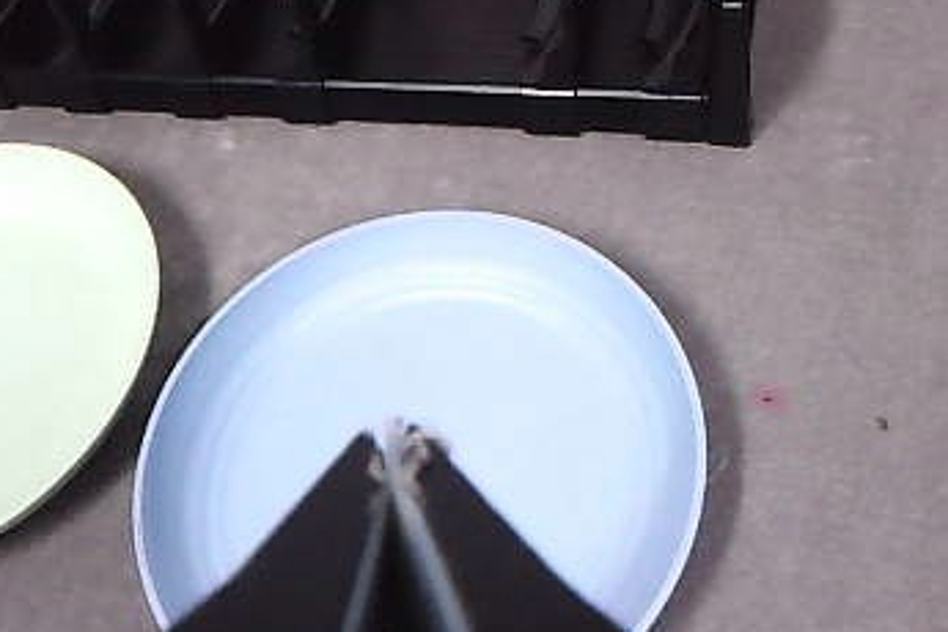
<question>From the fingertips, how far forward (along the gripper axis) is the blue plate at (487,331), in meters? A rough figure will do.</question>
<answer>~0.31 meters</answer>
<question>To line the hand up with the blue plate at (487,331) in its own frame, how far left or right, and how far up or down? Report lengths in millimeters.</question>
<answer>33 millimeters to the right / 138 millimeters down</answer>
